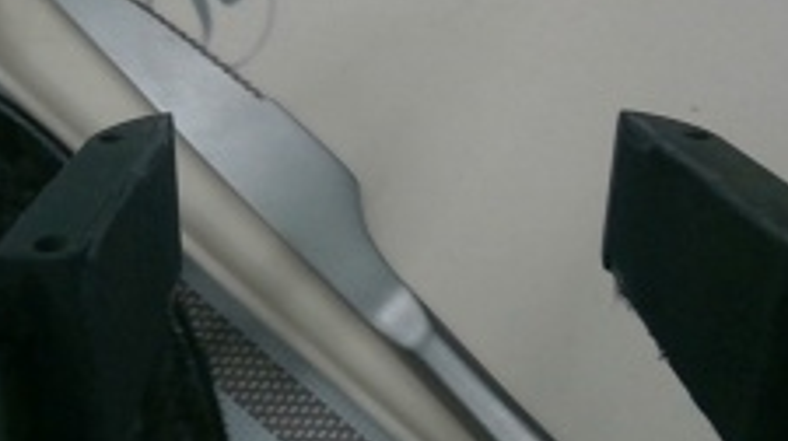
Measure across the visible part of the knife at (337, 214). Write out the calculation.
Actual size ≈ 1.8 cm
Endpoints: (299, 252), (359, 194)
Size in the image = √((359 − 299)² + (252 − 194)²) = 83 px
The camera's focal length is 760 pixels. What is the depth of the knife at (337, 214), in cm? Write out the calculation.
Depth = focal length × actual size ÷ size in the image = 760 × 1.8 ÷ 83 = 16.5 cm
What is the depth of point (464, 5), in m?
0.184
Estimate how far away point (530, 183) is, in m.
0.173
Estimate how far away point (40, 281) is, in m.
0.068
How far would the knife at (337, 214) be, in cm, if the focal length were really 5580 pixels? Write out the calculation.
Depth = focal length × actual size ÷ size in the image = 5580 × 1.8 ÷ 83 = 121.0 cm
